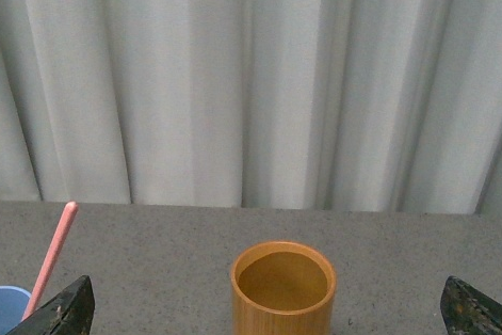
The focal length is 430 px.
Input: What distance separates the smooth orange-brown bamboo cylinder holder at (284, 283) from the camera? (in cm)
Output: 37.5
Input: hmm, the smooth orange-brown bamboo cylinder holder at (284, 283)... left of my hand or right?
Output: right
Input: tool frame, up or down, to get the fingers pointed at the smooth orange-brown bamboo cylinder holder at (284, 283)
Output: down
